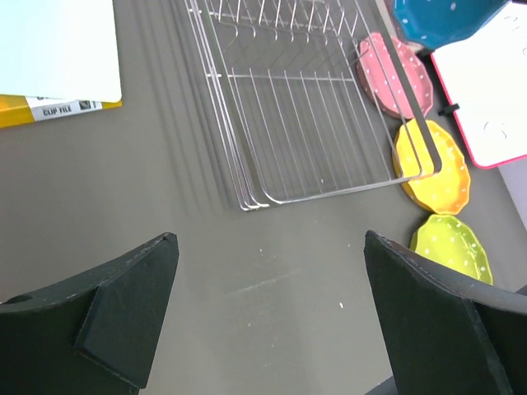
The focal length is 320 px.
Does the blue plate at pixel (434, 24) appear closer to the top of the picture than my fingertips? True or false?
True
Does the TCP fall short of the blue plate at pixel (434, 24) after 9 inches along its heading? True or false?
True
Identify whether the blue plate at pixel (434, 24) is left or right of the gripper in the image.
Right
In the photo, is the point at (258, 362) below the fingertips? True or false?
True
